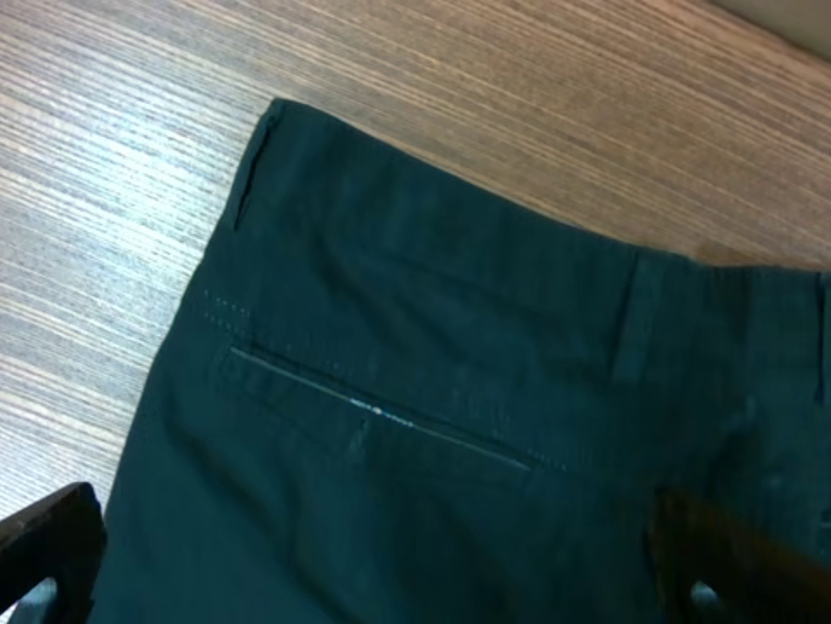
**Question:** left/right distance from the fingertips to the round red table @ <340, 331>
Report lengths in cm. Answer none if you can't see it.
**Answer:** none

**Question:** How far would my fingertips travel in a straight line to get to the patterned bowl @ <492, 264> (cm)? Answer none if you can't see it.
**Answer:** none

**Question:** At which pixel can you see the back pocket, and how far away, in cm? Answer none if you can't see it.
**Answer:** <395, 432>, 22.5 centimeters

